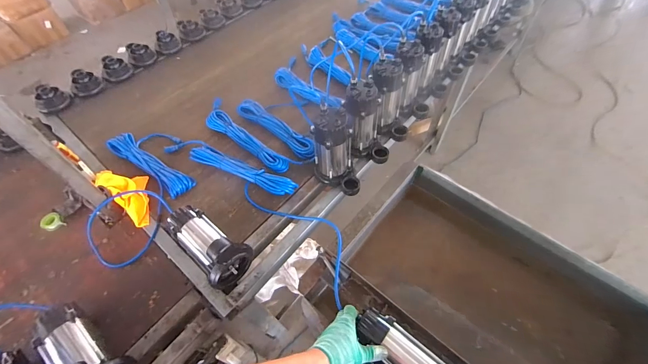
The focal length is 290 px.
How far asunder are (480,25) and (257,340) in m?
1.726

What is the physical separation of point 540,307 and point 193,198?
1070mm

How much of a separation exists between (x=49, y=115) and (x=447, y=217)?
1.509 meters

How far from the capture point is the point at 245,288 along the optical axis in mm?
739

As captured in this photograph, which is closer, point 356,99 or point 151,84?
point 356,99

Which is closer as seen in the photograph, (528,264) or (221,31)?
(528,264)

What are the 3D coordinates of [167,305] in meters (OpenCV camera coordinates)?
(-0.384, 0.304, 0.723)

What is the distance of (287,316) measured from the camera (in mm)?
1373

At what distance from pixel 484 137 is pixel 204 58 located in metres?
1.770

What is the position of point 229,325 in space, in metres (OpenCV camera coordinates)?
(-0.425, 0.649, 1.326)

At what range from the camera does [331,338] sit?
0.527 m

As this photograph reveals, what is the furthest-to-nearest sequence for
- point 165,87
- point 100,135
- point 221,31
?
point 221,31, point 165,87, point 100,135

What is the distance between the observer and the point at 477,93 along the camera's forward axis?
2.046 m

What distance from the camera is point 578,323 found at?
2.613 ft

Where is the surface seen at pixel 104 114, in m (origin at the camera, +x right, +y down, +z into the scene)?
(-0.835, -0.258, 1.117)

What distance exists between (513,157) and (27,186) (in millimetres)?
2385

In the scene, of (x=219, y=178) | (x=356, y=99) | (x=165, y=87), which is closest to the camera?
(x=356, y=99)

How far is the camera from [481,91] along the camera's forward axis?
81.00 inches

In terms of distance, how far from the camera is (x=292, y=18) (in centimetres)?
154.6

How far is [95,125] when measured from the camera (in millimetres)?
1069

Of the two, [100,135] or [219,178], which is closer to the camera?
[219,178]

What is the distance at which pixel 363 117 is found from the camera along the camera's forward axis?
82.6 cm

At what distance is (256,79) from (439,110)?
107.1 cm
